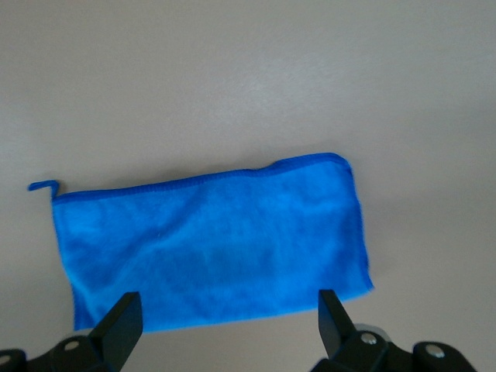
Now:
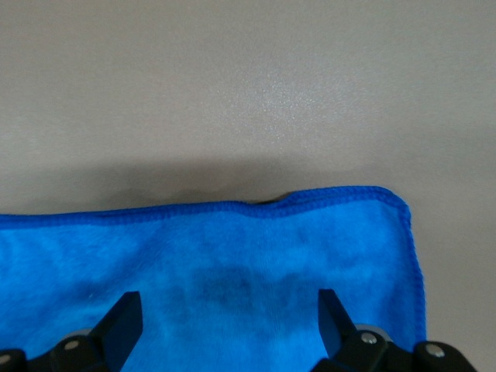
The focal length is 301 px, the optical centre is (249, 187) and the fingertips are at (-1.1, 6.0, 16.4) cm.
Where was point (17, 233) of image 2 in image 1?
[110, 200]
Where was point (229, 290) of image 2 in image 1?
[243, 225]
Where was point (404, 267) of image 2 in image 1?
[351, 202]
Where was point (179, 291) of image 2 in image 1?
[212, 229]
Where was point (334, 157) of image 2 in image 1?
[302, 137]
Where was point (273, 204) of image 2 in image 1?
[266, 168]
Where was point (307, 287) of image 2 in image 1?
[292, 219]
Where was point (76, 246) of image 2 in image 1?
[146, 206]
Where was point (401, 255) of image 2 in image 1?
[348, 194]
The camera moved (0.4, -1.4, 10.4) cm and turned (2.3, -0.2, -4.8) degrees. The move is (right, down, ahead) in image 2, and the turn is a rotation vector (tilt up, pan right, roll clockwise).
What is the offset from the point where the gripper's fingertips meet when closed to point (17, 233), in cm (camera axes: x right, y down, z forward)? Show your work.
In image 1: (110, 200)
Lens distortion: small
Corrected for the turn = (110, 200) rotated by (-2.3, 0.2, 4.8) degrees = (110, 200)
Parallax in x = 110 - 17 = 93 px
Pixels from centre = 110 - 249 = -139 px
Depth = (focal length · move right - pixels from centre · move ahead) / parallax = (301 · 0.4 - (-139) · 10.4) / 93 = (120.4 - (-1445.6)) / 93 = 1566 / 93 = 16.8 cm
Right of the camera ≈ -13.1 cm
Down from the camera ≈ 2.6 cm
Offset = (right, down, depth) - fingertips = (-13.1, 2.6, 16.8) - (-1.1, 6.0, 16.4) = (-12.0, -3.4, 0.4) cm
Between the fingers? no
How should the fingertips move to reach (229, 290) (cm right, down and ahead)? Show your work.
In image 1: (243, 225)
Lens distortion: small
Corrected for the turn = (243, 225) rotated by (-2.3, 0.2, 4.8) degrees = (240, 237)
Parallax in y = 237 - 290 = -53 px
Pixels from centre = 237 - 187 = 50 px
Depth = (focal length · move down - pixels from centre · move ahead) / parallax = (301 · (-1.4) - 50 · 10.4) / (-53) = (-421.4 - 520) / (-53) = -941.4 / (-53) = 17.8 cm
Right of the camera = (x - centre x) · depth / focal length = (229 - 249) · 17.8 / 301 = -1.2 cm
Down from the camera = (y - centre y) · depth / focal length = (290 - 187) · 17.8 / 301 = 6.1 cm
Offset = (right, down, depth) - fingertips = (-1.2, 6.1, 17.8) - (-1.1, 6.0, 16.4) = (-0.1, 0.1, 1.4) cm
Between the fingers? maybe
